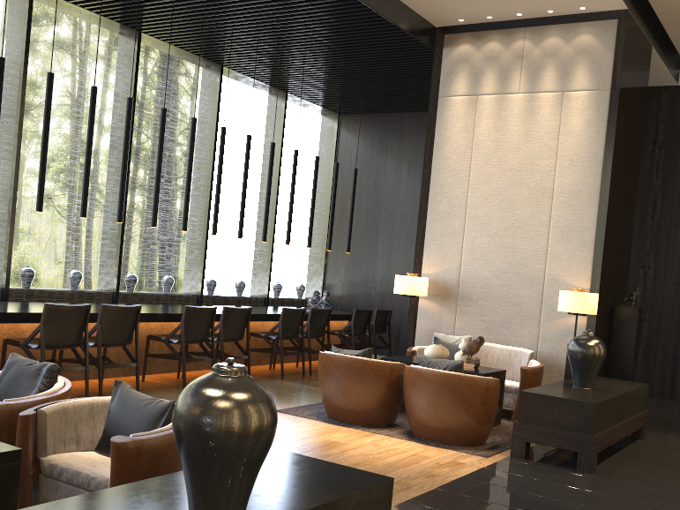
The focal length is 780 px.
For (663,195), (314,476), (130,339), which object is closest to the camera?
(314,476)

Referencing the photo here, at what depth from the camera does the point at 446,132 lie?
892 cm

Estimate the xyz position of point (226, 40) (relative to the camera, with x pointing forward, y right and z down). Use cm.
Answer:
(955, -137, -259)

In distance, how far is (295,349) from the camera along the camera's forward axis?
31.8 feet

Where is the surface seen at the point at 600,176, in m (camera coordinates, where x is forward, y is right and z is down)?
(7.97, 2.64, -0.80)

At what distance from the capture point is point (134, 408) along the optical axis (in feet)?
11.7

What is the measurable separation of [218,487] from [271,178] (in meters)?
7.92

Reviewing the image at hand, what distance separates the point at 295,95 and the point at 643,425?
736cm

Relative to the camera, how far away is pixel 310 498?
104 inches

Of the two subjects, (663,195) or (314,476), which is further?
(663,195)

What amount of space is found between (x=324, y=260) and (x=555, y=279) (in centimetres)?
570

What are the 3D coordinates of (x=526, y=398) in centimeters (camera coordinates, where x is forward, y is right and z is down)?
(590, 143, 109)

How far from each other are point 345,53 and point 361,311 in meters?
3.30

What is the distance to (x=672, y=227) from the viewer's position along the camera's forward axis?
10.4 m

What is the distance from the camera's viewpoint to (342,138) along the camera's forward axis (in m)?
13.3

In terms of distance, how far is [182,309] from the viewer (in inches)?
349

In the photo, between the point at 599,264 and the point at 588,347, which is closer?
the point at 588,347

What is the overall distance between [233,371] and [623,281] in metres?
7.38

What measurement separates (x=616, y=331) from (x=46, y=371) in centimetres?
617

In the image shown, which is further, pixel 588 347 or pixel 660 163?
pixel 660 163

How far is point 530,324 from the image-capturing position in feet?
27.1

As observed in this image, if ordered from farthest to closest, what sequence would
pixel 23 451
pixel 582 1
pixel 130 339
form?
1. pixel 582 1
2. pixel 130 339
3. pixel 23 451

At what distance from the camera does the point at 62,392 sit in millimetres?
3852
